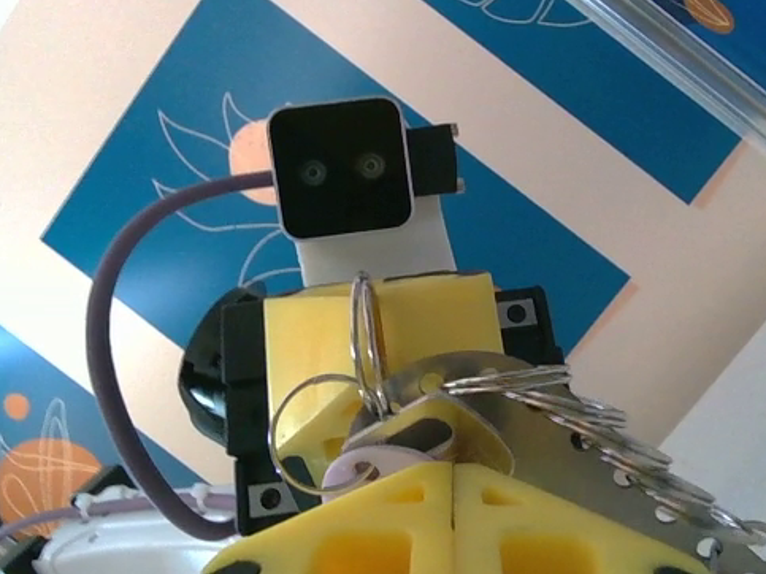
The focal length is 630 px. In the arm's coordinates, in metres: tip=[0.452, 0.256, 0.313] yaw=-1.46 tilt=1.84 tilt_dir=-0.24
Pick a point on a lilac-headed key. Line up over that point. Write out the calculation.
Lilac-headed key: at (371, 459)
Where the gripper would land: below the image
Error right in the image ≈ -0.008 m
Error up in the image ≈ 0.010 m
Image right, in the arm's axes = (cos(yaw), sin(yaw)) = (cos(-1.46), sin(-1.46)) = (0.111, -0.994)
Image up, in the arm's axes = (-sin(yaw), cos(yaw)) = (0.994, 0.111)
Move = error right × image right + error up × image up = -0.008 × (0.111, -0.994) + 0.010 × (0.994, 0.111) = (0.009, 0.009) m
Goal = tip + move = (0.452, 0.256) + (0.009, 0.009) = (0.461, 0.265) m
Distance to move = √(0.009² + 0.009²) = 0.013 m
Lined up before the move (within 0.02 m)? 0.013 < 0.02, so yes
